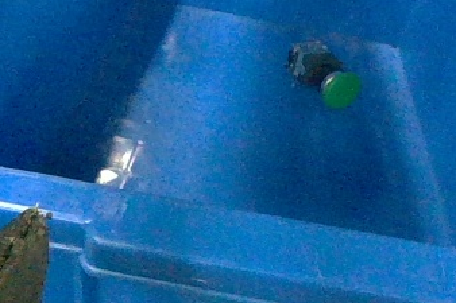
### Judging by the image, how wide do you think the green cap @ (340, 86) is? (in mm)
Approx. 38 millimetres.

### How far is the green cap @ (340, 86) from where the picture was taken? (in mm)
Approx. 501 millimetres.

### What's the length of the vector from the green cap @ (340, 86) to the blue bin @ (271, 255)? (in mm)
Approx. 364 millimetres.

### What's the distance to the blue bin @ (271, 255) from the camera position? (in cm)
Approx. 15.6 centimetres.

